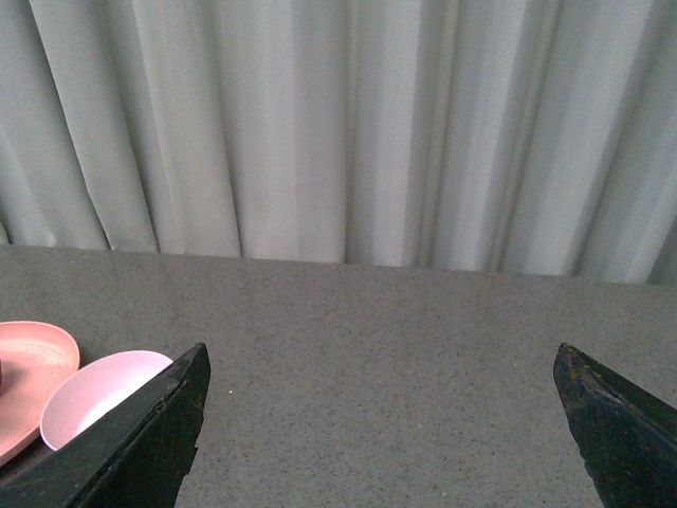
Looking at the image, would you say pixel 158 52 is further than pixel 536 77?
No

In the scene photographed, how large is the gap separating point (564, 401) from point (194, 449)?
84 millimetres

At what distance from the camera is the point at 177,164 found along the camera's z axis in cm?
61.1

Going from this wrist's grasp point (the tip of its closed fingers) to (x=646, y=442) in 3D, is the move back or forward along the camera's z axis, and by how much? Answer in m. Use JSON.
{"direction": "back", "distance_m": 0.027}

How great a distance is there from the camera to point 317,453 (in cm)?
39.8

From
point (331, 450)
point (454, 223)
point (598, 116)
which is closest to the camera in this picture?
point (331, 450)

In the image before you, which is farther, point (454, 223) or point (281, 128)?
point (454, 223)

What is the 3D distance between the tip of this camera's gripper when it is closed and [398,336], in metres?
0.45

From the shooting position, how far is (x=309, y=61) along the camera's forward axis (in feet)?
1.75

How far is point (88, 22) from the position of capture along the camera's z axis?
527mm

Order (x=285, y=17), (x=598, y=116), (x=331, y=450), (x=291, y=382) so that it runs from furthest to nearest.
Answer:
(x=598, y=116) → (x=285, y=17) → (x=291, y=382) → (x=331, y=450)

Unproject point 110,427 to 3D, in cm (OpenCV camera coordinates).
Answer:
(-3.9, 2.8, 7.1)

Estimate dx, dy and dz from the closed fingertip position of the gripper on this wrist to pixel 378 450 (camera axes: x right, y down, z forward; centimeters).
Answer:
(2.9, 16.0, 30.0)

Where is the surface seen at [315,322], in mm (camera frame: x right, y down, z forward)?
(-31, 84, 564)

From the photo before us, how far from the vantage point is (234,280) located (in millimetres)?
648

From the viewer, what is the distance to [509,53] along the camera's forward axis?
0.52m

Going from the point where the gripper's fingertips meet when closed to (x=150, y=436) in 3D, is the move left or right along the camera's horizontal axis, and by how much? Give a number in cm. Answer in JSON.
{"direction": "left", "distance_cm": 4.1}

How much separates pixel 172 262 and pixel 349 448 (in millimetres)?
440

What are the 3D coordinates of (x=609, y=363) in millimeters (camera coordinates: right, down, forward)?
(326, 126, 502)

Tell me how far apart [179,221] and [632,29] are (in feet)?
2.18

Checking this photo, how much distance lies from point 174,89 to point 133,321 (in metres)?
0.31

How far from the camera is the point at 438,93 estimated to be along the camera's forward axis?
0.59 meters

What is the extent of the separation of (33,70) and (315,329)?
515 millimetres

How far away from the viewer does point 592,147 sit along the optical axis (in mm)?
577

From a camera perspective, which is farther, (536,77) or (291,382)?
(536,77)

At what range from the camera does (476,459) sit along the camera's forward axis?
393mm

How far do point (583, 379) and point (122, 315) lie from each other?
1.974 feet
